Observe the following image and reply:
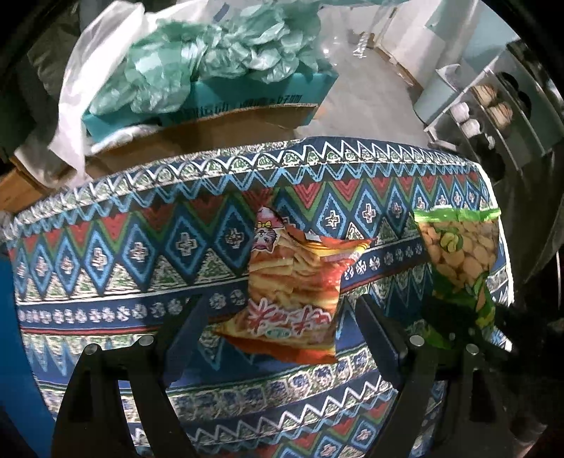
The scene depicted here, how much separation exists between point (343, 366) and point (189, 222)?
159 mm

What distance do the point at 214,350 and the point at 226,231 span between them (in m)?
0.083

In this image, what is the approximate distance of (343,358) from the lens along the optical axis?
5.81 inches

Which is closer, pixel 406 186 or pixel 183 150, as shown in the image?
pixel 406 186

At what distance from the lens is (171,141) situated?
0.239 meters

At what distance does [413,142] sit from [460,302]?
0.940m

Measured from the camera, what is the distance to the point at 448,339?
0.091 metres

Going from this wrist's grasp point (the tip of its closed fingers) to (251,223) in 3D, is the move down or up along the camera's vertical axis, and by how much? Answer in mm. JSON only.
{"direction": "up", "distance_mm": 44}

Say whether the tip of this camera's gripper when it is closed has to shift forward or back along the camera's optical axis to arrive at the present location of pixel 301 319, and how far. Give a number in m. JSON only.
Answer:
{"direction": "back", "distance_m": 0.026}

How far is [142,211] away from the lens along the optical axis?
0.126m

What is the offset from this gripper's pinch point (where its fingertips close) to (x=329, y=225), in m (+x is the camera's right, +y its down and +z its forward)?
(0.036, -0.043, 0.026)

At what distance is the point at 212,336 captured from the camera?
13.2cm

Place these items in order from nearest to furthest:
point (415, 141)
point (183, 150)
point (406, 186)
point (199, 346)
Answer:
point (199, 346)
point (406, 186)
point (183, 150)
point (415, 141)

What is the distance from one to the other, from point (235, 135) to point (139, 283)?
0.807 feet

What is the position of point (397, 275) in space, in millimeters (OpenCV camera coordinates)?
(103, 34, 170)

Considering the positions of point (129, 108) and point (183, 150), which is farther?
point (183, 150)

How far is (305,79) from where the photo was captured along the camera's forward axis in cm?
22.4

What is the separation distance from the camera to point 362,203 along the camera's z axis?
0.165 metres

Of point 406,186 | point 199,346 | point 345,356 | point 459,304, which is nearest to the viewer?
point 459,304

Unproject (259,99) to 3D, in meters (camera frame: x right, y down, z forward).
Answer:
(-0.028, -0.178, 0.238)

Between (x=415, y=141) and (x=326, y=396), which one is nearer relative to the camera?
(x=326, y=396)

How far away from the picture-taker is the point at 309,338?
4.26 inches

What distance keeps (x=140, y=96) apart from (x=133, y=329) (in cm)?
18.9

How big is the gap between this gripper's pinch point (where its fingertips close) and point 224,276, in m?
0.040

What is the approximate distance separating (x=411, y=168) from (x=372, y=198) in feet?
0.211

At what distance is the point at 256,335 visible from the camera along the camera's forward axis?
0.103 m

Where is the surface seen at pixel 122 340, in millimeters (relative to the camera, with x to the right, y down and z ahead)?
(-114, 74, 111)
